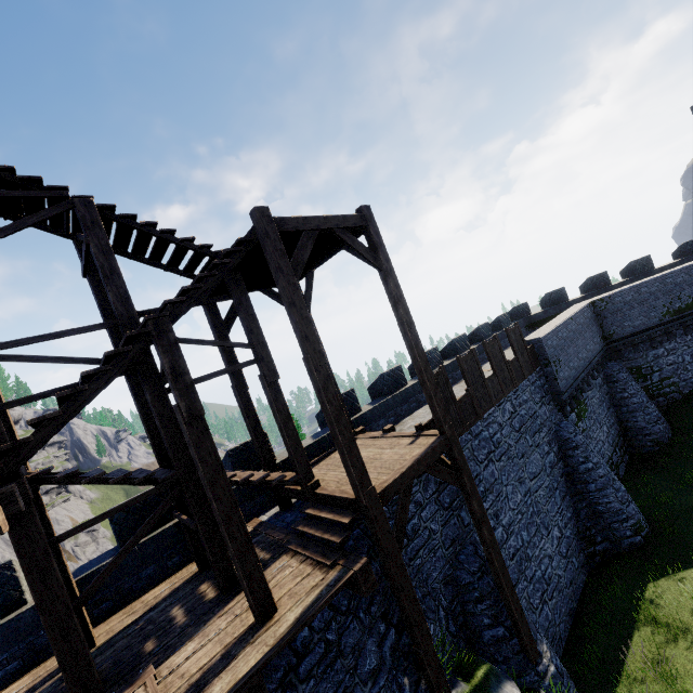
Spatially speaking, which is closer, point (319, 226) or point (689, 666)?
point (319, 226)

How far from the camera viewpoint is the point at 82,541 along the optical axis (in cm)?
6744

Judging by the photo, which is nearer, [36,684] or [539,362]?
[36,684]

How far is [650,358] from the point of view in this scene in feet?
67.1

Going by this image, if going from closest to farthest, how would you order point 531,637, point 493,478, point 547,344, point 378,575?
point 378,575, point 531,637, point 493,478, point 547,344

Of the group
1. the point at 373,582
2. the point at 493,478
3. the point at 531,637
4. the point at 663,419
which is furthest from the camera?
the point at 663,419

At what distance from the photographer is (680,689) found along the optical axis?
336 inches

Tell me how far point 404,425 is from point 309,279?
6.60 metres

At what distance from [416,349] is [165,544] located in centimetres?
773

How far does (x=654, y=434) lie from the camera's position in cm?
1870

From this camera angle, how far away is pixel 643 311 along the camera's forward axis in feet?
65.3

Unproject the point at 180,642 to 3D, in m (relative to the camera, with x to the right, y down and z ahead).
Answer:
(-2.76, 4.91, 5.75)

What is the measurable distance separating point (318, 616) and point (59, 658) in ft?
12.6

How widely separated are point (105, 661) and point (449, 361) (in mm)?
15577

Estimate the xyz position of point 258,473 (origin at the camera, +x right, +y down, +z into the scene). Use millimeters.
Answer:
(-2037, 2936, 7996)

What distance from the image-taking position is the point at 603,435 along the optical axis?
17953 mm

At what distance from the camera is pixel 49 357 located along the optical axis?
5.88 m

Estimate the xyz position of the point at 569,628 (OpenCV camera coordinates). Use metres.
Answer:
(7.68, 9.74, 11.96)

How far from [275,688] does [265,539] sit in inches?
132

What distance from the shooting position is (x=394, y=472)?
7457mm

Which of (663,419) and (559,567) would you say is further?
(663,419)

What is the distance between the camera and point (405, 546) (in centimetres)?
845

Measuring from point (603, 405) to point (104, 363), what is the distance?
22565 millimetres
